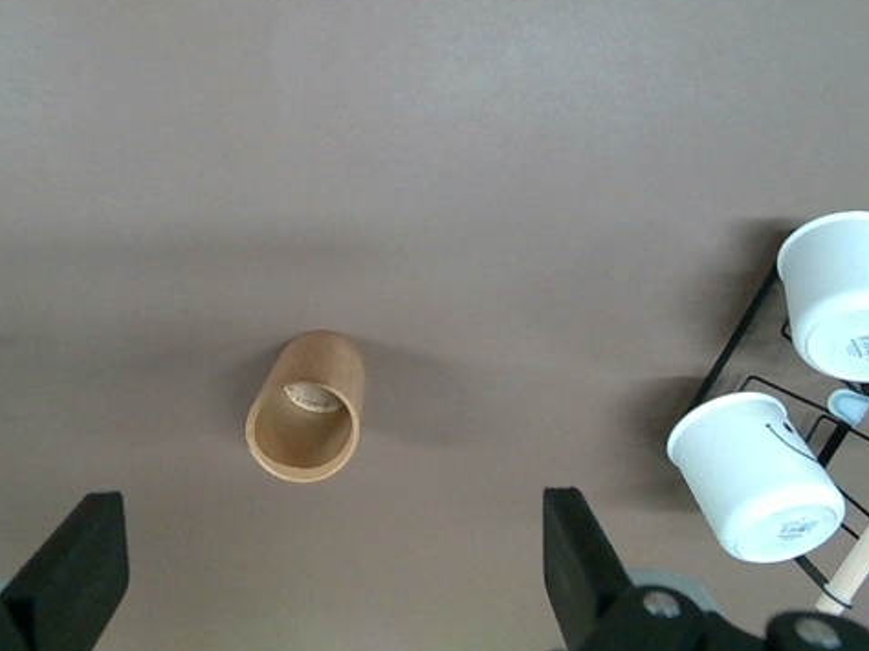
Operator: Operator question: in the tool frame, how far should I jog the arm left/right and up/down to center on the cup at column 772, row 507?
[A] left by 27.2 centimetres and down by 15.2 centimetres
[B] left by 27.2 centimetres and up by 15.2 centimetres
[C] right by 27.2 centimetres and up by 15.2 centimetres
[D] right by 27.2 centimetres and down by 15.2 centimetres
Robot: D
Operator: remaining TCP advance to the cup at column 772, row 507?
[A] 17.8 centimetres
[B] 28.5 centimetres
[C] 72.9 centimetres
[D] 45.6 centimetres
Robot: B
